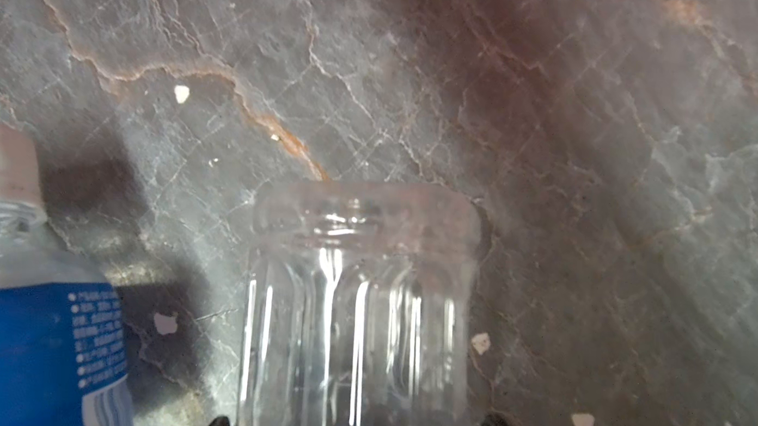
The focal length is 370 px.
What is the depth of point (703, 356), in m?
0.14
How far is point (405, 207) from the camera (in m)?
0.14
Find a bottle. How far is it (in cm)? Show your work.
Position in the image: (380, 272)
Opposite edges: (241, 373), (465, 375)
Apparent size = sqrt((465 - 241)**2 + (375 - 373)**2) = 224 px
Actual size ~ 8.2 cm
Depth = focal length * actual size / apparent size = 370 * 8.2 / 224 = 13.5 cm
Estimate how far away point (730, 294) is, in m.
0.15
